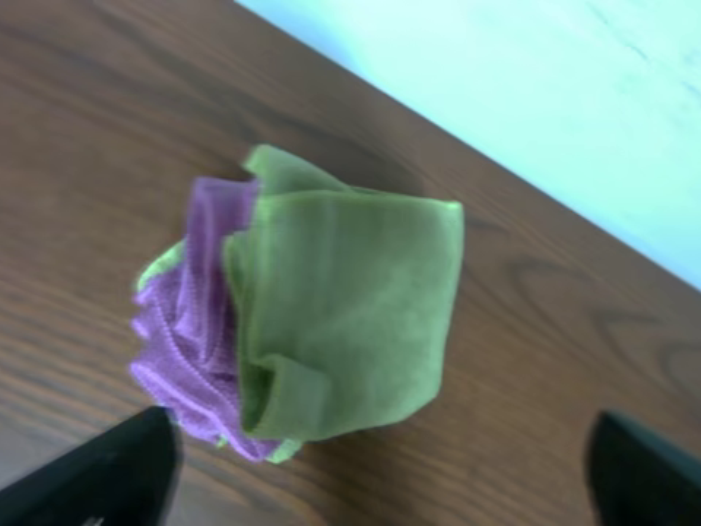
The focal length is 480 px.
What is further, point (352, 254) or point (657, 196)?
point (657, 196)

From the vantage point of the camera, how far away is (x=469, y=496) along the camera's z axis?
14.19 inches

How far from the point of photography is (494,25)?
0.378m

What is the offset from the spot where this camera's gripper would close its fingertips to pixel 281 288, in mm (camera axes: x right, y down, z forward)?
(-37, -22, 131)

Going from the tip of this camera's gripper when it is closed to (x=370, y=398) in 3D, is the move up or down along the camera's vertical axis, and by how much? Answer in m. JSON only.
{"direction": "down", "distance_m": 0.039}

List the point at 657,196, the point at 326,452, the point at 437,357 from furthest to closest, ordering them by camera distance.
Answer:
the point at 657,196
the point at 326,452
the point at 437,357

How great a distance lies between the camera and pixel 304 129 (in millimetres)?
395

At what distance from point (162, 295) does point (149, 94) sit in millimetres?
177

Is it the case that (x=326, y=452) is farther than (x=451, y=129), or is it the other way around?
(x=451, y=129)

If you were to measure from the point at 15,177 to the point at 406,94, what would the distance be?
0.320m

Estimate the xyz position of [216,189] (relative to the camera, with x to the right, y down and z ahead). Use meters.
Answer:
(-0.071, -0.039, 0.257)

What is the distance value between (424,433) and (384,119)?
271 millimetres

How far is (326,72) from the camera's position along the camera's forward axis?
41.9cm

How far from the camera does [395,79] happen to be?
1.456 feet

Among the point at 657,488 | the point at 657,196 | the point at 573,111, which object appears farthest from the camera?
the point at 657,196

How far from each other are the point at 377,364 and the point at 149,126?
0.238 metres

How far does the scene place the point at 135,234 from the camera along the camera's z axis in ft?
1.064

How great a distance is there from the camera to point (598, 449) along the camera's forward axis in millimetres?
88

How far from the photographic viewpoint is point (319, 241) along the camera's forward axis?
0.235 meters

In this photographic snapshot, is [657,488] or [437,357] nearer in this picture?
[657,488]

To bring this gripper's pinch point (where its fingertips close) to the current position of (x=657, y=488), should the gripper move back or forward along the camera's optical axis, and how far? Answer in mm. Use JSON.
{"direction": "back", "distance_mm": 26}

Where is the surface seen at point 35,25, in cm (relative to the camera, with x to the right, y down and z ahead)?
(-21.7, -16.4, 33.8)

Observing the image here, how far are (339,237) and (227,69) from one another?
0.728ft

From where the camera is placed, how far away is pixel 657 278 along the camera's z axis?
509 millimetres

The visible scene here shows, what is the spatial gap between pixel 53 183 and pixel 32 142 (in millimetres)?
31

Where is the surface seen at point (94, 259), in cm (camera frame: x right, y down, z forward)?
(-16.3, -0.2, 31.1)

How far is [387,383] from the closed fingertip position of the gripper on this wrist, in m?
0.173
